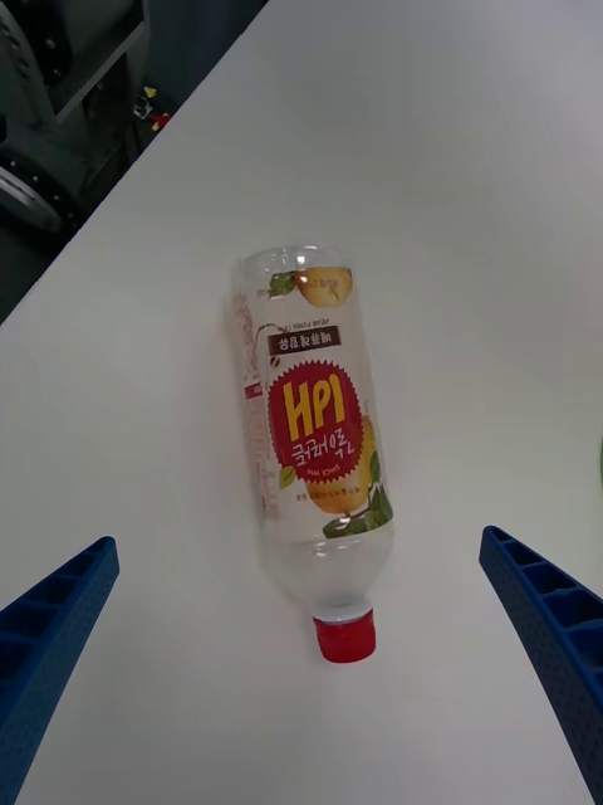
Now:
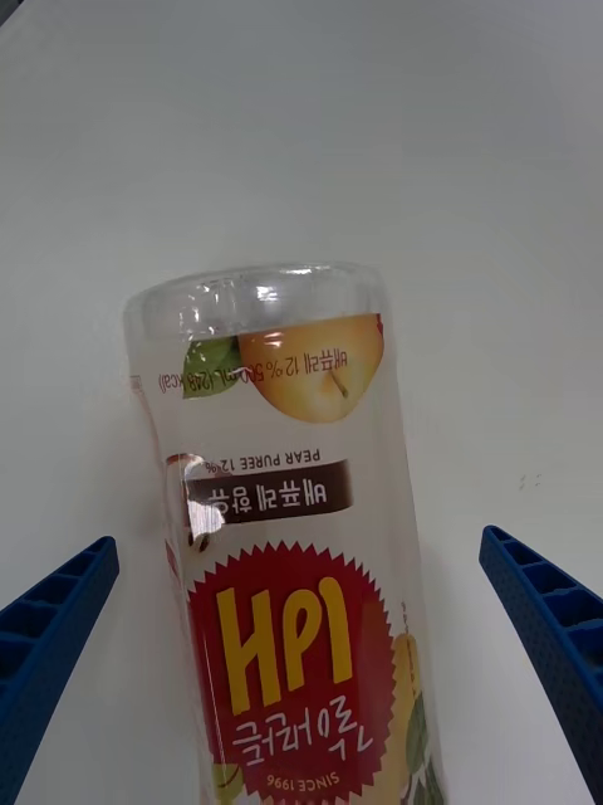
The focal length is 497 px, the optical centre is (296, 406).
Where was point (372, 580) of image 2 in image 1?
[351, 382]
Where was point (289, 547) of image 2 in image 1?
[315, 362]
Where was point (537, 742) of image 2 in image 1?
[453, 551]
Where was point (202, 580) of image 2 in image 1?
[277, 380]
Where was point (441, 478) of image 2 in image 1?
[387, 382]
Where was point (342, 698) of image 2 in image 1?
[340, 429]
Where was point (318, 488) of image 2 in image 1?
[327, 336]
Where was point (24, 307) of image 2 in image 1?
[166, 274]
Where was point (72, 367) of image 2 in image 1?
[189, 306]
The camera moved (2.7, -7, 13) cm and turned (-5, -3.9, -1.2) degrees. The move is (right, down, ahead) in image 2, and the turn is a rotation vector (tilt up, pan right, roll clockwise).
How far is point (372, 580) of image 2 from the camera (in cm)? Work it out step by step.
In image 1: (351, 382)
Lens distortion: small
Corrected for the turn = (351, 382) rotated by (5, 3.9, 1.2) degrees = (387, 339)
Shift in y = 339 - 580 = -241 px
Pixels from centre = 339 - 406 = -67 px
Depth = (focal length * move down - pixels from centre * move ahead) / shift = (497 * (-7) - (-67) * 13) / (-241) = (-3479 - (-871)) / (-241) = -2608 / (-241) = 10.8 cm
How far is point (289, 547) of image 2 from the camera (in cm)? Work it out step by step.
In image 1: (315, 362)
Lens distortion: small
Corrected for the turn = (315, 362) rotated by (5, 3.9, 1.2) degrees = (351, 318)
Shift in y = 318 - 547 = -229 px
Pixels from centre = 318 - 406 = -88 px
Depth = (focal length * move down - pixels from centre * move ahead) / shift = (497 * (-7) - (-88) * 13) / (-229) = (-3479 - (-1144)) / (-229) = -2335 / (-229) = 10.2 cm
